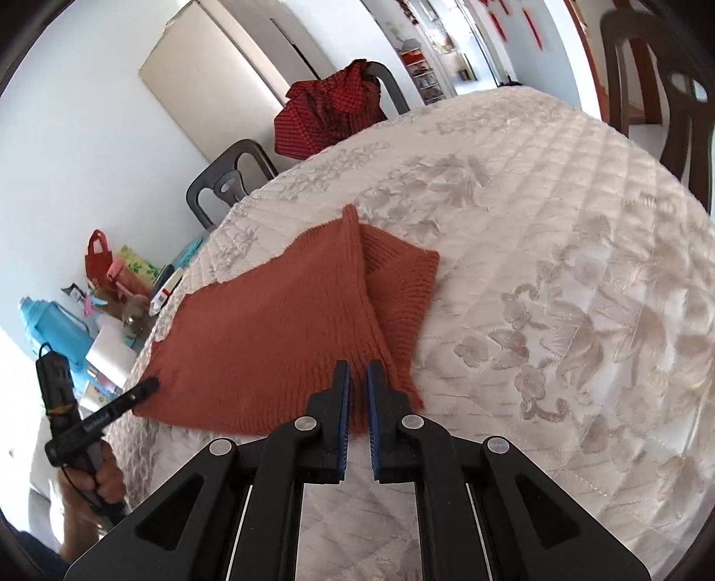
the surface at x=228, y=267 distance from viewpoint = 37.8 cm
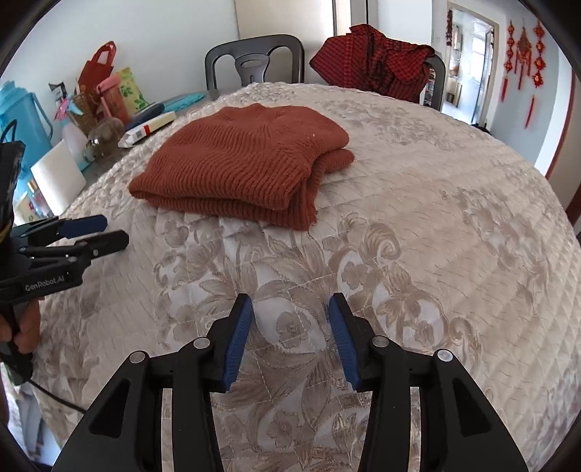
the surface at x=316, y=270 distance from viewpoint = 13.3 cm
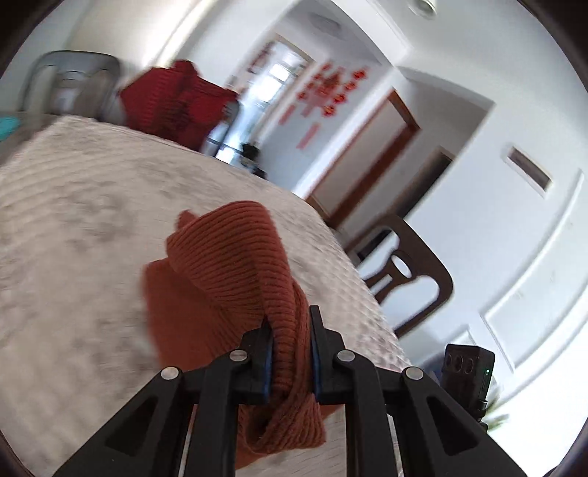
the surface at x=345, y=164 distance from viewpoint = 250.0 cm
